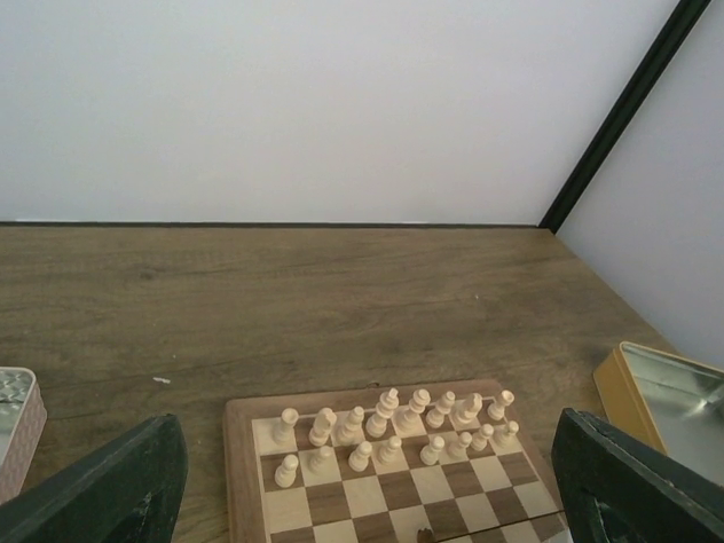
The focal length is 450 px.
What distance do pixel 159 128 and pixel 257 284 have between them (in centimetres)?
21.6

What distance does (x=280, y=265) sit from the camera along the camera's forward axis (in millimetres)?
581

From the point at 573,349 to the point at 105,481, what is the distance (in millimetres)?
642

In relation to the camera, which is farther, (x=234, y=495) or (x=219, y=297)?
(x=219, y=297)

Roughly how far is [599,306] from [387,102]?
0.468m

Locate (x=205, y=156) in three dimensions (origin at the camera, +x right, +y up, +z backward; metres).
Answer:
(-0.199, 0.146, -0.573)

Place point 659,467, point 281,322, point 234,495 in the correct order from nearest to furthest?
point 659,467
point 234,495
point 281,322

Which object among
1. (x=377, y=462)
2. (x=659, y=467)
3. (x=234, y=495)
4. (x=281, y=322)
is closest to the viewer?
(x=659, y=467)

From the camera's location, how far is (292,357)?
1.544 feet

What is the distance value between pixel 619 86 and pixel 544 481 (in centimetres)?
68.7

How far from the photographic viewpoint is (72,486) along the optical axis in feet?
0.207

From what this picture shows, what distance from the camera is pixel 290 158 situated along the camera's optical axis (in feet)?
2.046

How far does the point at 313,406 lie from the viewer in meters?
0.403

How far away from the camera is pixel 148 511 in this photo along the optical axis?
81mm

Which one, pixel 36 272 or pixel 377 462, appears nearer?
pixel 377 462

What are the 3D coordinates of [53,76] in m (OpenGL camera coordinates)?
(-0.312, 0.197, -0.455)

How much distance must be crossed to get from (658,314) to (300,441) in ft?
2.248

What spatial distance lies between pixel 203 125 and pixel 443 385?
41.3cm

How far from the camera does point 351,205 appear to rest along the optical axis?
722mm

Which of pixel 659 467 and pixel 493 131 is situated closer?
pixel 659 467

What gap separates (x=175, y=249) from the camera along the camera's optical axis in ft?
1.804

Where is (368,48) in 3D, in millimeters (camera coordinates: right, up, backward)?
(8, 278, -561)

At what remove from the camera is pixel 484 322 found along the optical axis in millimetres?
605
